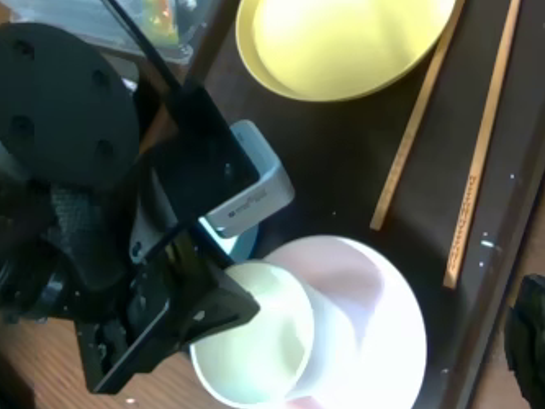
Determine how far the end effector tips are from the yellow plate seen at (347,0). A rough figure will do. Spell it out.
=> thirty-nine centimetres
